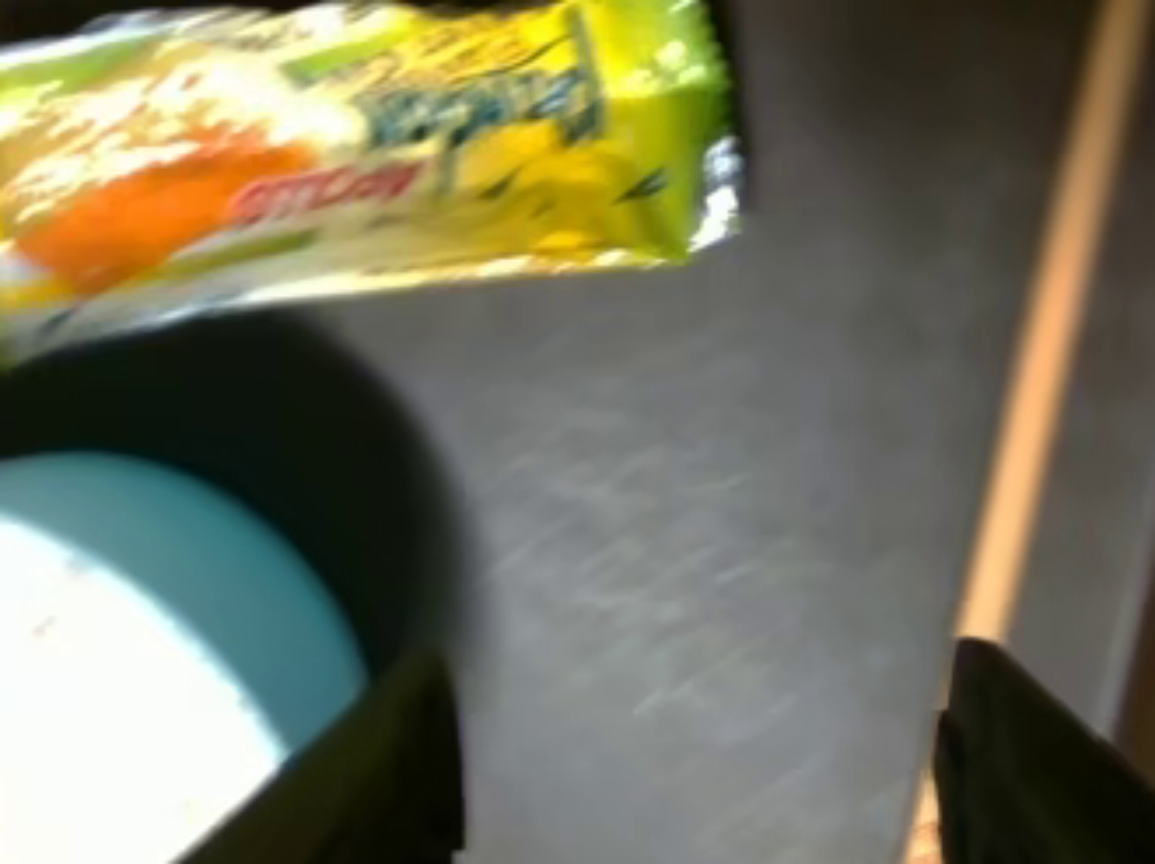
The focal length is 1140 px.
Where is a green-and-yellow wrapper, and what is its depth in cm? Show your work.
Pixel: (166, 166)
Edges: (274, 16), (316, 297)
Size in pixels = √((316 − 274)² + (297 − 16)²) = 284 px
Real size ≈ 4.3 cm
Distance = focal length × real size / size in pixels = 1140 × 4.3 / 284 = 17.3 cm
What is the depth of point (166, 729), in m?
0.209
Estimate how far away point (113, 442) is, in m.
0.206
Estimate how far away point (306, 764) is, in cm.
7.2
